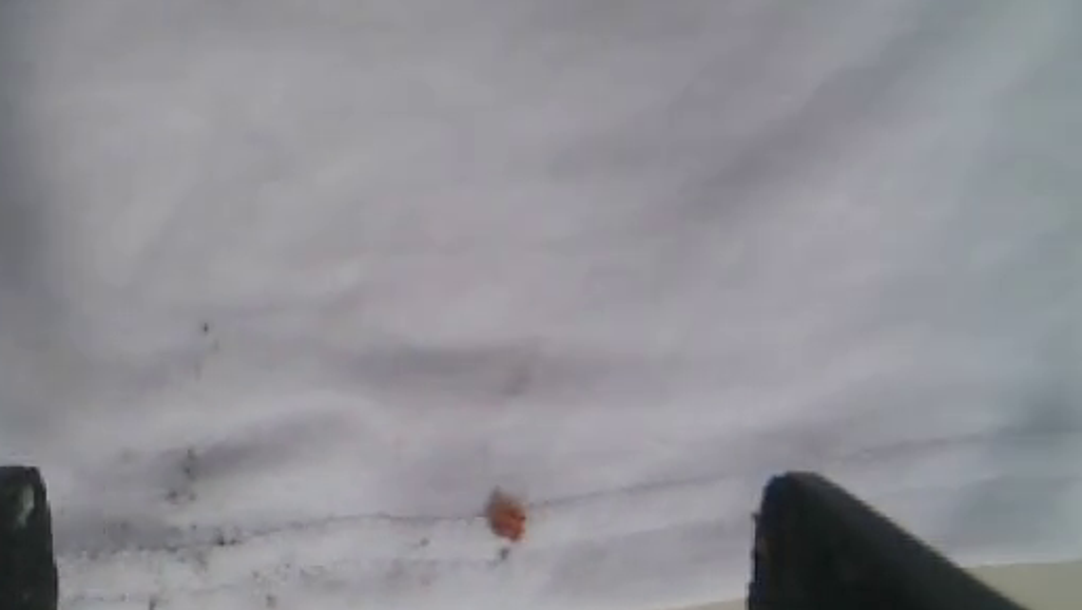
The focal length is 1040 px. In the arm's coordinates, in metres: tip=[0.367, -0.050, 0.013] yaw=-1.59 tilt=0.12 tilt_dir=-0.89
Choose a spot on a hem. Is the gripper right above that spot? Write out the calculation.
Hem: pixel (323, 573)
Spot straight below the gripper: (377, 415)
Gap right in the picture ~ -0.009 m
Gap up in the picture ~ -0.024 m
Picture right, in the arm's axes = (cos(yaw), sin(yaw)) = (cos(-1.59), sin(-1.59)) = (-0.019, -1.000)
Picture up, in the arm's axes = (-sin(yaw), cos(yaw)) = (1.000, -0.019)
Move = gap right * picture right + gap up * picture up = -0.009 * (-0.019, -1.000) + (-0.024) * (1.000, -0.019) = (-0.024, 0.009) m
Goal = tip + move = (0.367, -0.050) + (-0.024, 0.009) = (0.343, -0.041) m
Distance to move = sqrt((-0.024)**2 + 0.009**2) = 0.026 m
Lined up (within 0.02 m)? 0.026 >= 0.02, so no
